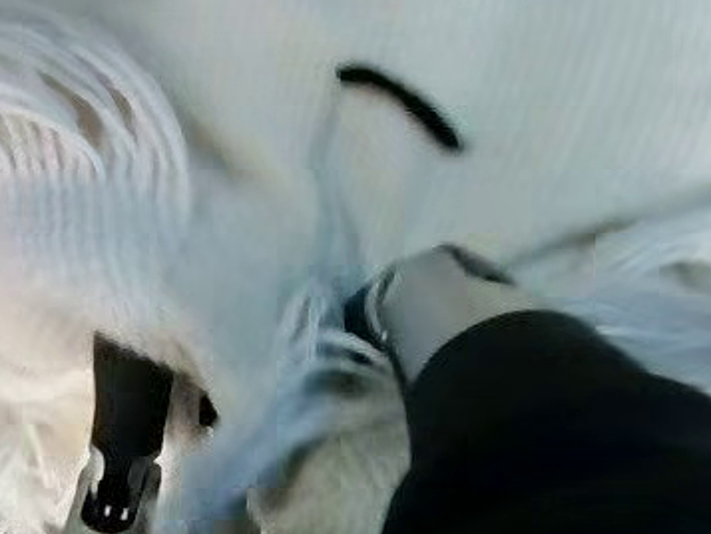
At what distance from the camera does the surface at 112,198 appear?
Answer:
8.1 centimetres
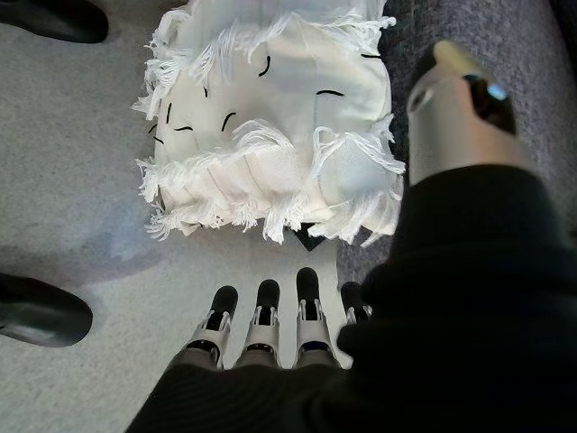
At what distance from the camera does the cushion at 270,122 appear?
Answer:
23.1 centimetres
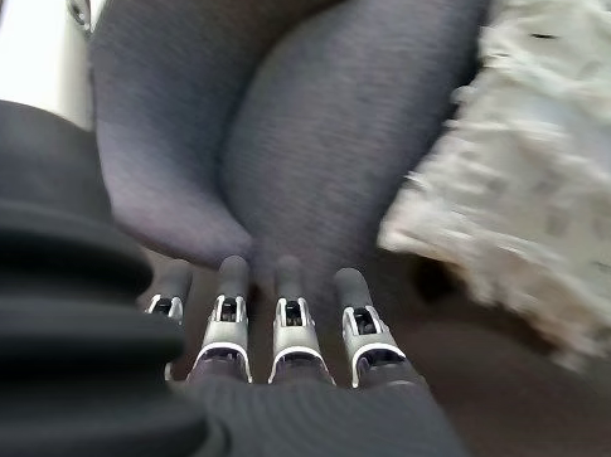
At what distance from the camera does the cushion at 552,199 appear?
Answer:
43.8 centimetres
